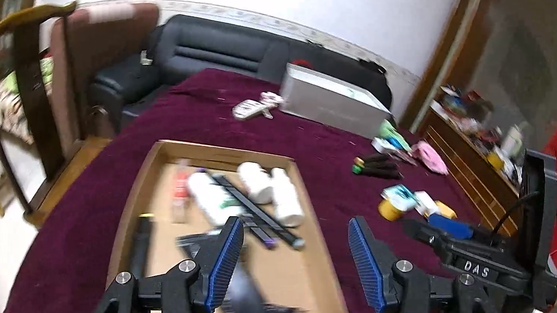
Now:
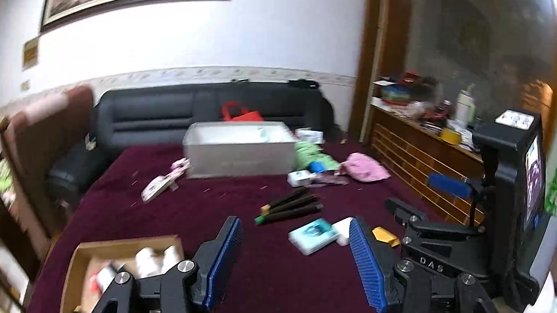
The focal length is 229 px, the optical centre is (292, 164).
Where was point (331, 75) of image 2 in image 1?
[398, 67]
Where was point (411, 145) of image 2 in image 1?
[458, 156]
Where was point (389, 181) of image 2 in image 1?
[448, 177]
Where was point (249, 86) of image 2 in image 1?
[322, 52]
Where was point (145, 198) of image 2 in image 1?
[240, 115]
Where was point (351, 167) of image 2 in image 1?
[423, 152]
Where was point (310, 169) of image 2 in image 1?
[390, 142]
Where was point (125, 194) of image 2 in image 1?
[212, 107]
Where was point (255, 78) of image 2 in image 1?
[328, 45]
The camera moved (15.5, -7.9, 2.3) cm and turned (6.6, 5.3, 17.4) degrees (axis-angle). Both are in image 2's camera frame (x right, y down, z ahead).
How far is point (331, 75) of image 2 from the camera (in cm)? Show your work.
Same point in image 1: (398, 67)
Lens distortion: too large to triangulate
Estimated depth ≈ 170.5 cm
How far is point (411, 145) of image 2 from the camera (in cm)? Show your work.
Same point in image 1: (458, 156)
Lens distortion: too large to triangulate
Estimated depth ≈ 110.8 cm
